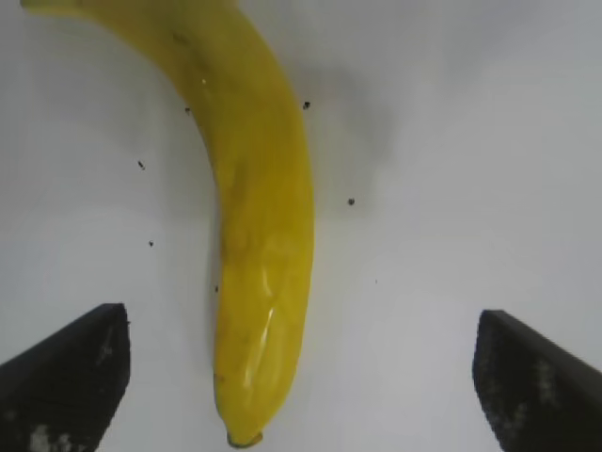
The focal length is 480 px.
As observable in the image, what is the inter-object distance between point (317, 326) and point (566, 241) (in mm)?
114

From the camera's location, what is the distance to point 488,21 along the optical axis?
0.654 ft

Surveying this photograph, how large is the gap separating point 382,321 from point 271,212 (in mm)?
77

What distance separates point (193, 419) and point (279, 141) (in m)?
0.129

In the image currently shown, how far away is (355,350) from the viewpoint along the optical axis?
0.212m

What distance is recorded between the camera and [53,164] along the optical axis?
0.198m

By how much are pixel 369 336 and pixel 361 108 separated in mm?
98

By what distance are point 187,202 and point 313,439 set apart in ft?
0.388

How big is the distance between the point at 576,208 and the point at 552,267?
27 millimetres

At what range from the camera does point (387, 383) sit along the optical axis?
0.703 feet

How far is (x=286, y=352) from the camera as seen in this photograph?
18.3 centimetres

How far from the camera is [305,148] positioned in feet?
0.598

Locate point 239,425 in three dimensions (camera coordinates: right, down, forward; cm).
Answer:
(-2.5, 8.0, 18.5)

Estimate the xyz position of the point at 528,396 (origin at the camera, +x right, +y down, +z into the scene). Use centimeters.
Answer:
(4.5, 3.7, 9.8)

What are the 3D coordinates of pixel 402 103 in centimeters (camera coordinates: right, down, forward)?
(4.1, -4.7, 20.1)

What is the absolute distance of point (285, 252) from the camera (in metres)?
0.174

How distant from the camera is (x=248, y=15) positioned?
19.5 cm

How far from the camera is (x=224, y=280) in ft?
0.584
